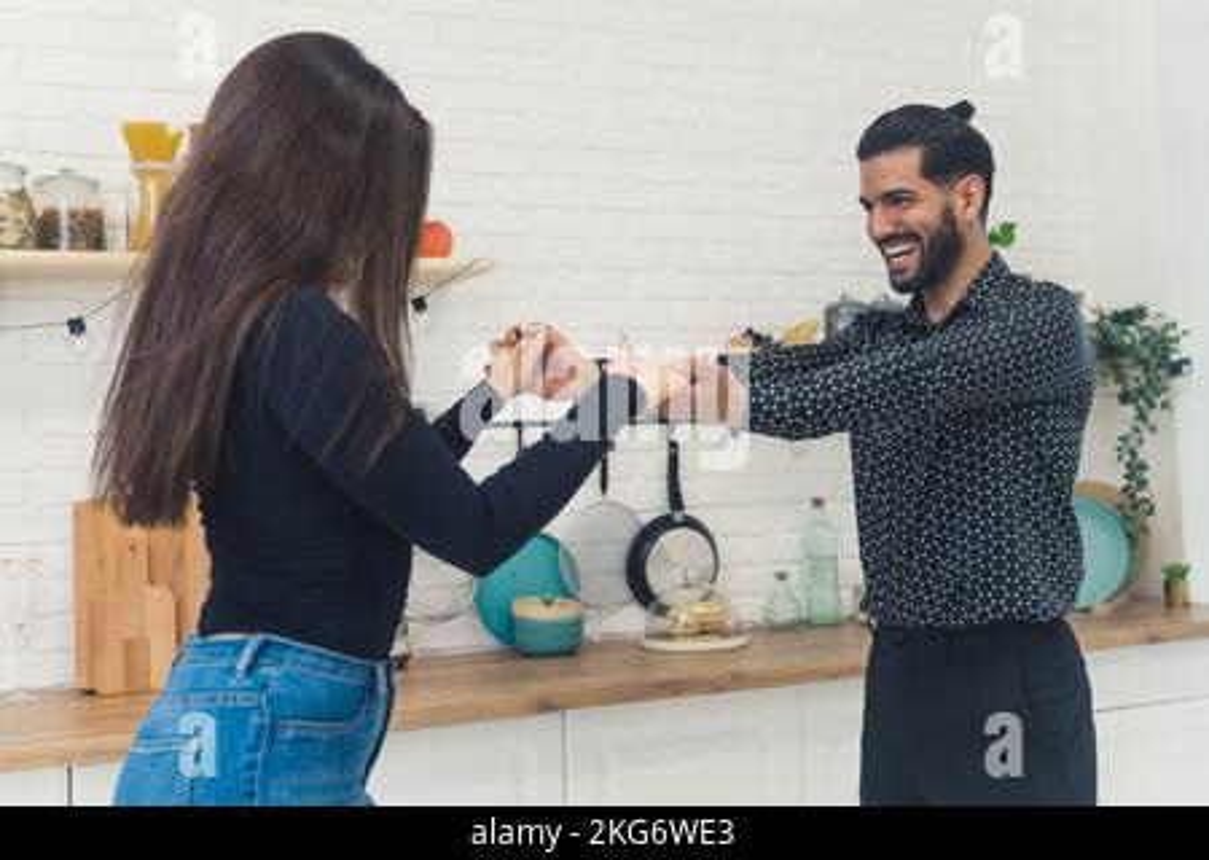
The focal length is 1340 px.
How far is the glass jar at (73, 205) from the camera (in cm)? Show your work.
Opposite edges: (69, 169), (69, 250)
Real size: about 15.0 cm
Size in pixels = 250 - 169 = 81 px
Distance = focal length * real size / size in pixels = 1340 * 15.0 / 81 = 248.1 cm
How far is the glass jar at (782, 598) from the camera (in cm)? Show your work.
Opposite edges: (782, 568), (782, 627)
Real size: about 13.8 cm
Size in pixels = 627 - 568 = 59 px
Distance = focal length * real size / size in pixels = 1340 * 13.8 / 59 = 313.4 cm
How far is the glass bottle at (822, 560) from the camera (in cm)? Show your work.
Opposite edges: (819, 496), (823, 624)
Real size: about 30.7 cm
Size in pixels = sqrt((823 - 819)^2 + (624 - 496)^2) = 128 px
Distance = focal length * real size / size in pixels = 1340 * 30.7 / 128 = 321.4 cm
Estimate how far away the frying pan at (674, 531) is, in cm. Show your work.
Opposite edges: (666, 439), (718, 574)
Real size: about 32.4 cm
Size in pixels = sqrt((718 - 666)^2 + (574 - 439)^2) = 145 px
Distance = focal length * real size / size in pixels = 1340 * 32.4 / 145 = 299.4 cm
